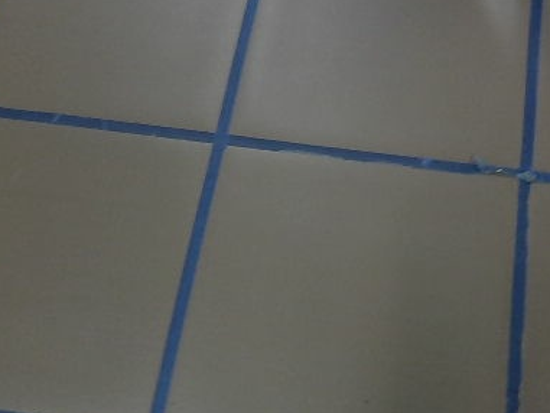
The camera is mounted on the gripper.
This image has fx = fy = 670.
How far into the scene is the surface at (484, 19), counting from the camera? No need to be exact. The camera is 22 inches from the surface at (484, 19).
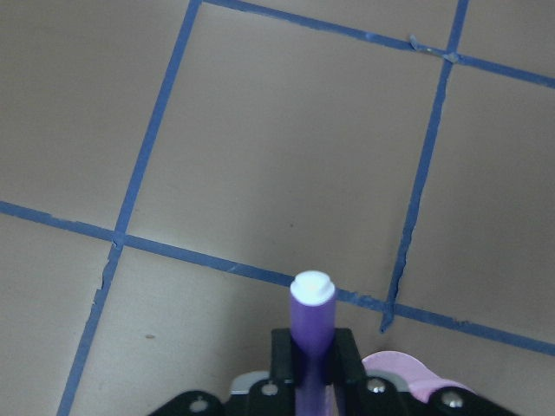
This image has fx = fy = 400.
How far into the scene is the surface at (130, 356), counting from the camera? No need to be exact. The camera is 13 inches from the surface at (130, 356).
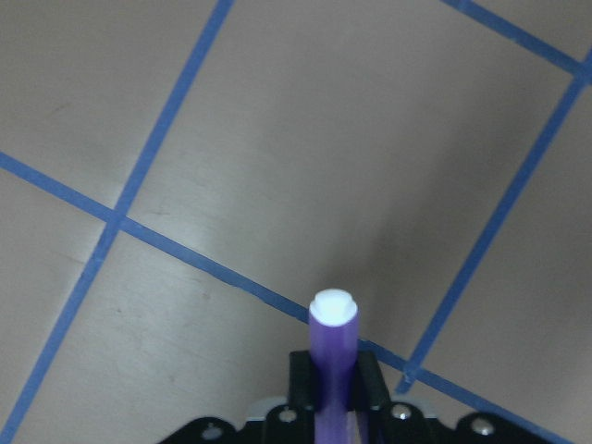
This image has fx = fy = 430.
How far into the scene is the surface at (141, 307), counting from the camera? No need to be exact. The camera is 13 inches from the surface at (141, 307).
